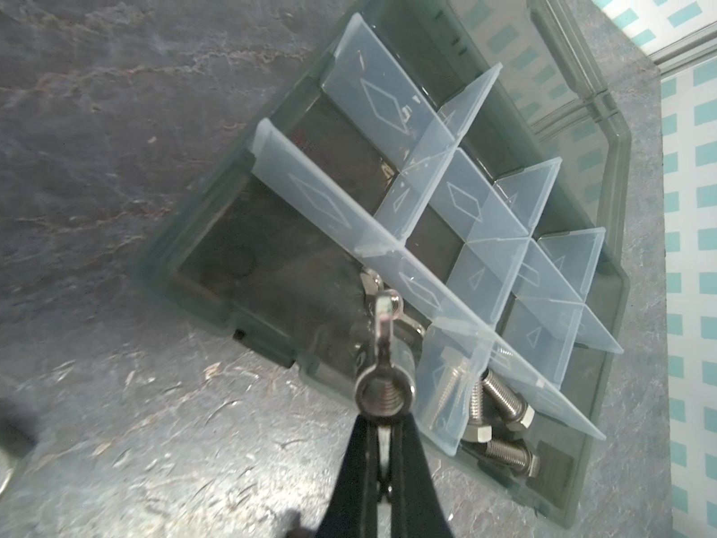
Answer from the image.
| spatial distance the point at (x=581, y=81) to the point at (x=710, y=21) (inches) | 12 |
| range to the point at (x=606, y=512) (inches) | 12 |
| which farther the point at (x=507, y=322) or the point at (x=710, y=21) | point at (x=710, y=21) |
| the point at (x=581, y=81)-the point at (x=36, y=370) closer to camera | point at (x=36, y=370) |
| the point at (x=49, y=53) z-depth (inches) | 5 |
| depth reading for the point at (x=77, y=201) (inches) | 5 |
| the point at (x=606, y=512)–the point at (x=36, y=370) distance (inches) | 19 |
